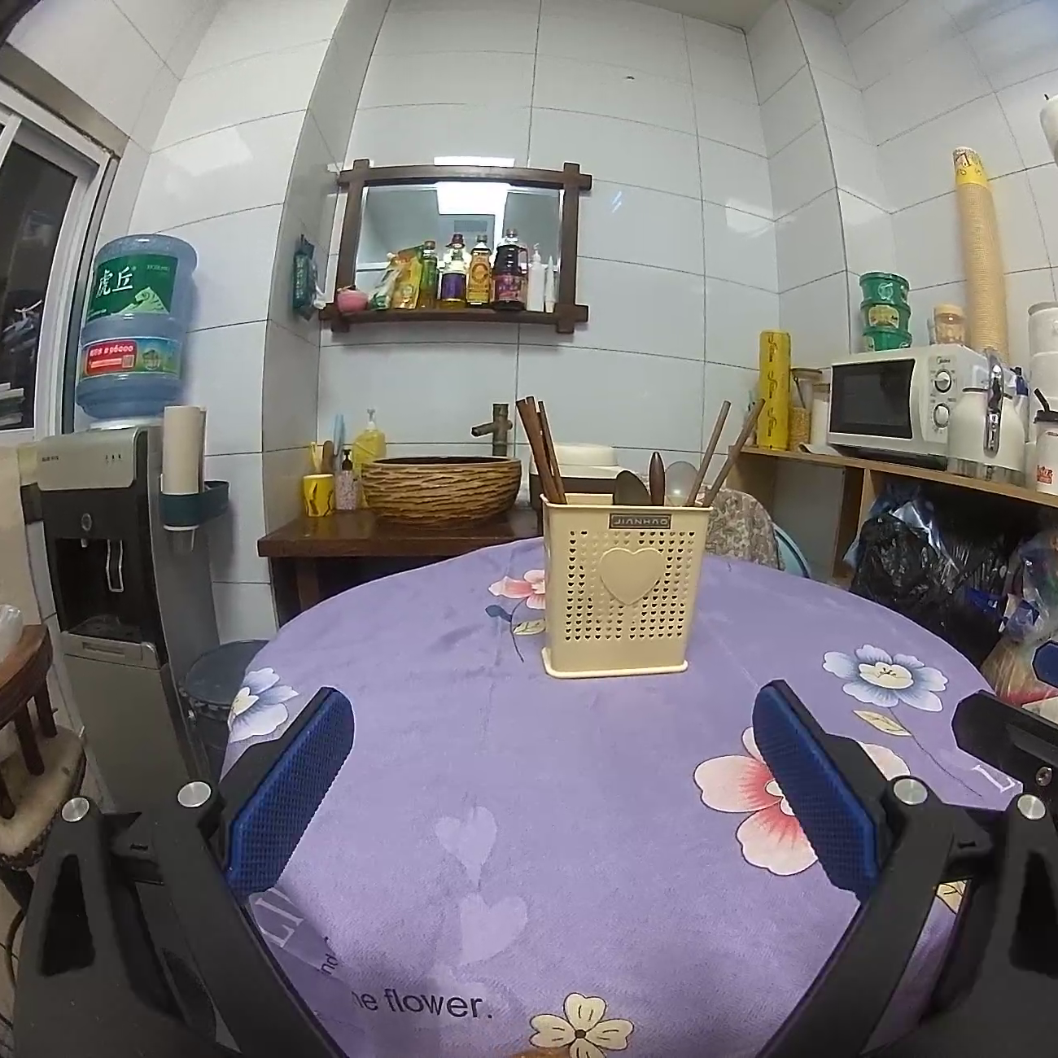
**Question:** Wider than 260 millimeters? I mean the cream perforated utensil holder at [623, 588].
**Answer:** no

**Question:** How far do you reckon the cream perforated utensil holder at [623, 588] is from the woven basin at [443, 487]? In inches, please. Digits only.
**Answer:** 26.0

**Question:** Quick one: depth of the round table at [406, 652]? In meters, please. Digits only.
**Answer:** 0.451

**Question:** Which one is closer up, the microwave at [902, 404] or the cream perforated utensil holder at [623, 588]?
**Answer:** cream perforated utensil holder

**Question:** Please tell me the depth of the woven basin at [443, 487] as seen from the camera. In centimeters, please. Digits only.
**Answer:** 98.6

